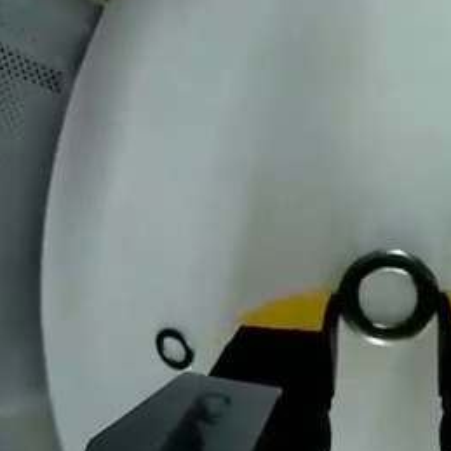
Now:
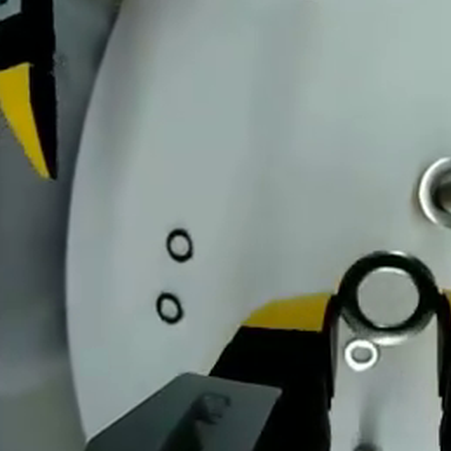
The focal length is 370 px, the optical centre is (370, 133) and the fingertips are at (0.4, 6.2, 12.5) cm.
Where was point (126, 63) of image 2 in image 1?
[112, 57]
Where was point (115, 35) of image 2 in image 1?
[100, 29]
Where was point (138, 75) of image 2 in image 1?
[126, 71]
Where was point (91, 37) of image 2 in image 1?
[69, 42]
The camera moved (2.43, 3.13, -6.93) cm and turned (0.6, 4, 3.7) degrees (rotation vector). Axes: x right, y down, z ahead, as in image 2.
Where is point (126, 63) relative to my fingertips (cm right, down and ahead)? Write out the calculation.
In image 1: (112, 57)
Lens distortion: large, but it has little effect on this depth
With the camera's turn undone = (112, 57) rotated by (-0.6, -4, -3.7) degrees = (68, 76)
Parallax in x = 68 − 126 = -58 px
Pixels from centre = 68 − 370 = -302 px
Depth = (focal length × move right − pixels from centre × move ahead) ÷ parallax = (370 × 2.43 − (-302) × (-6.93)) ÷ (-58) = (899.1 − 2092.86) ÷ (-58) = -1193.76 ÷ (-58) = 20.6 cm
Right of the camera ≈ -16.4 cm
Down from the camera ≈ -4.7 cm
From the fingertips = (right, down, depth) − fingertips = (-16.4, -4.7, 20.6) − (0.4, 6.2, 12.5) = (-16.8, -10.9, 8.1) cm
Between the fingers? no
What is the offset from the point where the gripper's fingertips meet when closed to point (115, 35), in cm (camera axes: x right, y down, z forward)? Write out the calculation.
In image 1: (100, 29)
Lens distortion: large, but it has little effect on this depth
With the camera's turn undone = (100, 29) rotated by (-0.6, -4, -3.7) degrees = (53, 47)
Parallax in x = 53 − 115 = -62 px
Pixels from centre = 53 − 370 = -317 px
Depth = (focal length × move right − pixels from centre × move ahead) ÷ parallax = (370 × 2.43 − (-317) × (-6.93)) ÷ (-62) = (899.1 − 2196.81) ÷ (-62) = -1297.71 ÷ (-62) = 20.9 cm
Right of the camera ≈ -17.9 cm
Down from the camera ≈ -6.9 cm
From the fingertips = (right, down, depth) − fingertips = (-17.9, -6.9, 20.9) − (0.4, 6.2, 12.5) = (-18.3, -13.1, 8.4) cm
Between the fingers? no
